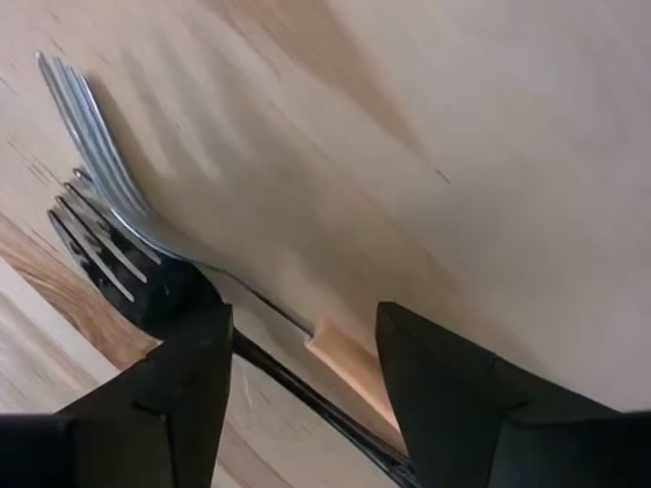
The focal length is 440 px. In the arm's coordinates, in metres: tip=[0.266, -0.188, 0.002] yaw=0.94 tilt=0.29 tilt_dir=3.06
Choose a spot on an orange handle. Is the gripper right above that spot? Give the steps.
Orange handle: at (334, 346)
Going straight down, the gripper lands at: (313, 308)
Error right in the picture ≈ 0.006 m
Error up in the picture ≈ -0.010 m
Picture right, in the arm's axes = (cos(yaw), sin(yaw)) = (cos(0.94), sin(0.94)) = (0.590, 0.808)
Picture up, in the arm's axes = (-sin(yaw), cos(yaw)) = (-0.808, 0.590)
Move = error right × picture right + error up × picture up = 0.006 × (0.590, 0.808) + (-0.010) × (-0.808, 0.590) = (0.012, -0.001) m
Goal = tip + move = (0.266, -0.188) + (0.012, -0.001) = (0.278, -0.189) m
Distance to move = √(0.012² + (-0.001)²) = 0.012 m
Lined up (within 0.02 m)? 0.012 < 0.02, so yes
